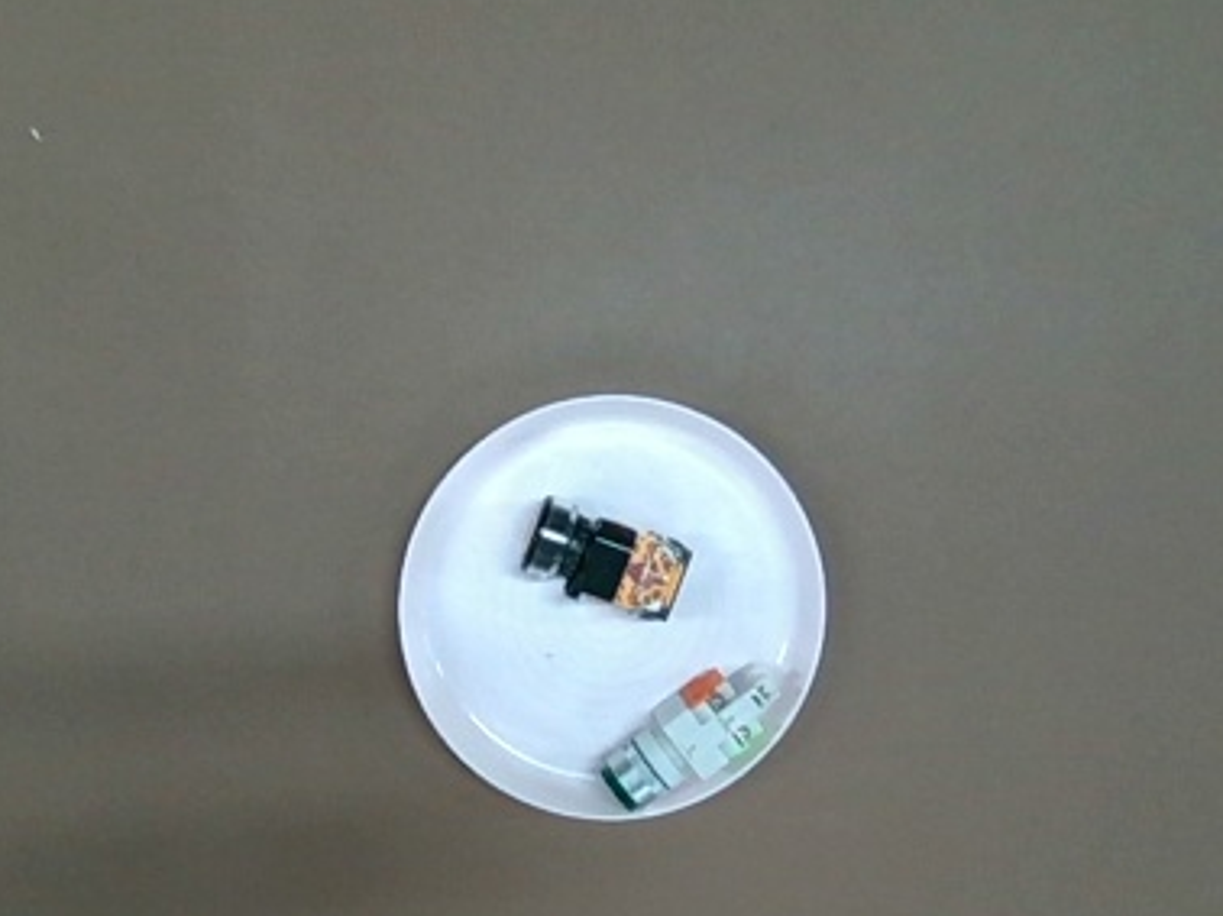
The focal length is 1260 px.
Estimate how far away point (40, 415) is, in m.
0.541
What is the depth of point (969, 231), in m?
0.541
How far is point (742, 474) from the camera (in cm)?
54.2
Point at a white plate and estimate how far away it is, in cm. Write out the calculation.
Location: (532, 674)
Edge pixels: (399, 608), (823, 608)
Size in the image = 823 - 399 = 424 px
Actual size ~ 18.4 cm
Distance from the camera = focal length * actual size / size in the image = 1260 * 18.4 / 424 = 54.7 cm
